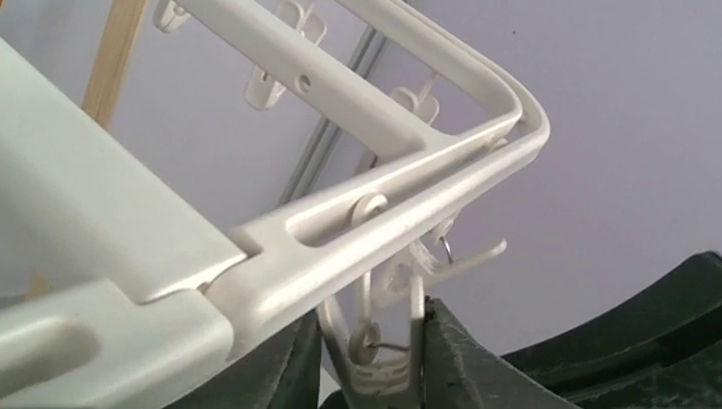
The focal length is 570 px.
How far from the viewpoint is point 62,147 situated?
12.3cm

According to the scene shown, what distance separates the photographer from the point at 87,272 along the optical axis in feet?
0.34

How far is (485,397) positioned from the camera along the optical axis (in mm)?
80

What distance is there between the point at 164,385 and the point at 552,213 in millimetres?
702

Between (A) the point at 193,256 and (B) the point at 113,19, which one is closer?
(A) the point at 193,256

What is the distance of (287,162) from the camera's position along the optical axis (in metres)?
0.94

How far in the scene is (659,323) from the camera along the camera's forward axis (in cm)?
15.3

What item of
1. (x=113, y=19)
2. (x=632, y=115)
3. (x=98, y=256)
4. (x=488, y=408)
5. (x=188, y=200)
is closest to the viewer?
(x=488, y=408)

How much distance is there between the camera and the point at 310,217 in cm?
14.0

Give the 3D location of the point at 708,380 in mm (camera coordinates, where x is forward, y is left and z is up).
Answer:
(138, -88, -45)

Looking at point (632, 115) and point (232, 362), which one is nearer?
point (232, 362)

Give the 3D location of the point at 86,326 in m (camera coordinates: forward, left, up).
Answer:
(0.092, 0.044, -0.020)

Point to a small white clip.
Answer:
(386, 350)

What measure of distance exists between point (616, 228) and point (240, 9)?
0.59 metres

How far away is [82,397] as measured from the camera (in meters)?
0.08

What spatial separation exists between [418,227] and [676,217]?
23.87 inches

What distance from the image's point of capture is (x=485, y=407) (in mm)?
76

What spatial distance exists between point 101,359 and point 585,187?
27.69 inches
